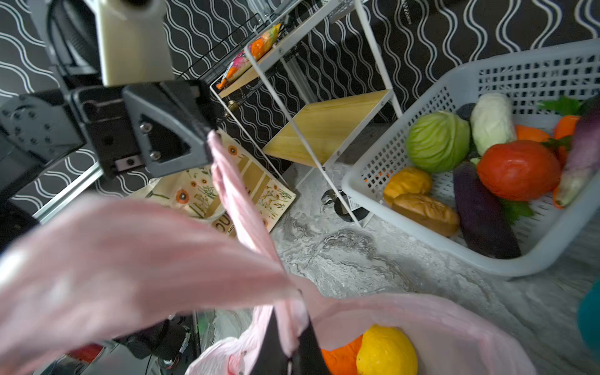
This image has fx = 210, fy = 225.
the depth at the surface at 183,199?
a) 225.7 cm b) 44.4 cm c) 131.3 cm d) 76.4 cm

b)

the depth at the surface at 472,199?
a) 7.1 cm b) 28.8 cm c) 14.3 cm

b)

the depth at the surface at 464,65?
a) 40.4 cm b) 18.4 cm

a)

